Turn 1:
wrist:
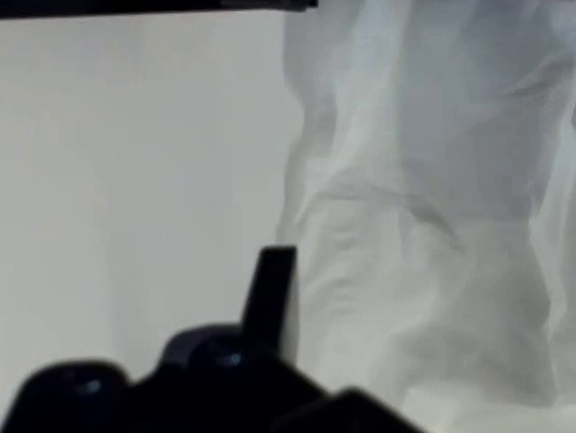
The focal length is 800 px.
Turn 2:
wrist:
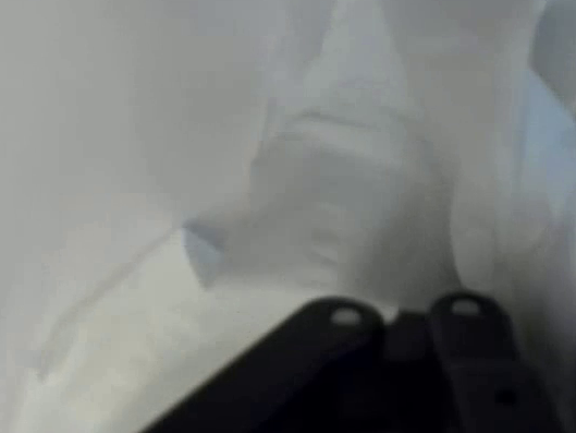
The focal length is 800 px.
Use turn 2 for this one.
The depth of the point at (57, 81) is 180 millimetres.
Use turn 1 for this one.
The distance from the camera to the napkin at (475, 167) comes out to 283 millimetres.
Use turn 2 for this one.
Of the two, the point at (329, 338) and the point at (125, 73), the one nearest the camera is the point at (329, 338).
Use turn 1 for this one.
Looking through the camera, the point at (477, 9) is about 273 millimetres away.
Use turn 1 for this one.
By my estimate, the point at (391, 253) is 287 millimetres from the camera.
